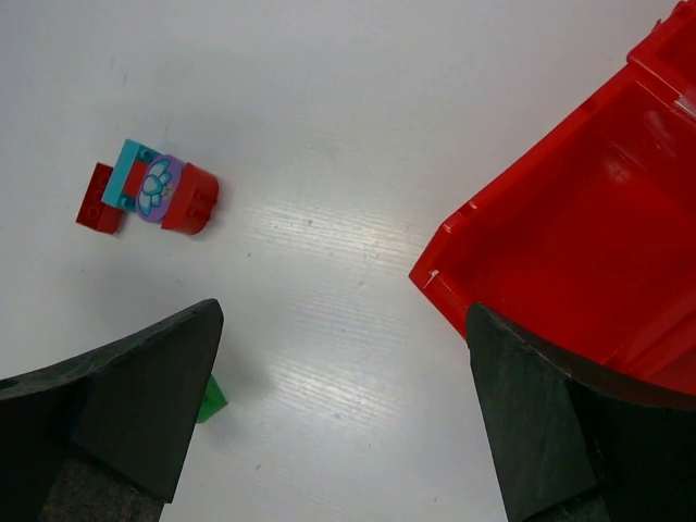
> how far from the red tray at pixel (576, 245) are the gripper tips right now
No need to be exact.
0.22 m
